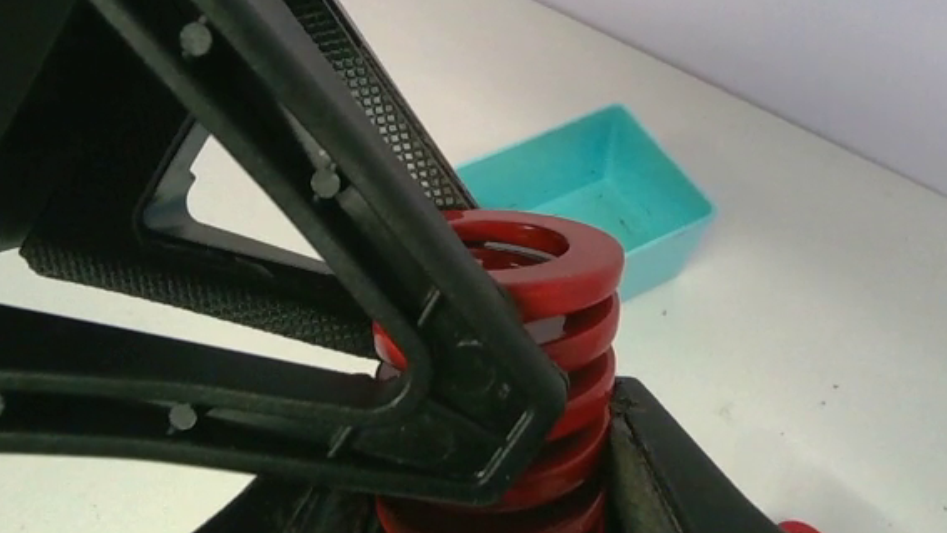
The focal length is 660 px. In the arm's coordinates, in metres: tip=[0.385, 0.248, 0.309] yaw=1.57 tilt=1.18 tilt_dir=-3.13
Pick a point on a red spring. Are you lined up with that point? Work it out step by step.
Red spring: at (555, 500)
Going straight down, the gripper lands at: (477, 411)
Gap right in the image ≈ 0.009 m
Gap up in the image ≈ -0.017 m
Image right, in the arm's axes = (cos(yaw), sin(yaw)) = (cos(1.57), sin(1.57)) = (0.001, 1.000)
Image up, in the arm's axes = (-sin(yaw), cos(yaw)) = (-1.000, 0.001)
Move = gap right × image right + gap up × image up = 0.009 × (0.001, 1.000) + (-0.017) × (-1.000, 0.001) = (0.017, 0.009) m
Target = tip + move = (0.385, 0.248) + (0.017, 0.009) = (0.402, 0.257) m
Length of the move = √(0.017² + 0.009²) = 0.019 m
Lined up (within 0.02 m)? 0.019 < 0.02, so yes
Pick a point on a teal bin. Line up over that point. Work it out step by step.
Teal bin: at (595, 171)
Going straight down, the gripper lands at: (477, 411)
Gap right in the image ≈ 0.078 m
Gap up in the image ≈ 0.287 m
Image right, in the arm's axes = (cos(yaw), sin(yaw)) = (cos(1.57), sin(1.57)) = (0.001, 1.000)
Image up, in the arm's axes = (-sin(yaw), cos(yaw)) = (-1.000, 0.001)
Move = gap right × image right + gap up × image up = 0.078 × (0.001, 1.000) + 0.287 × (-1.000, 0.001) = (-0.287, 0.078) m
Target = tip + move = (0.385, 0.248) + (-0.287, 0.078) = (0.098, 0.326) m
Length of the move = √((-0.287)² + 0.078²) = 0.297 m
Lined up before moving (within 0.02 m)? 0.297 ≥ 0.02, so no
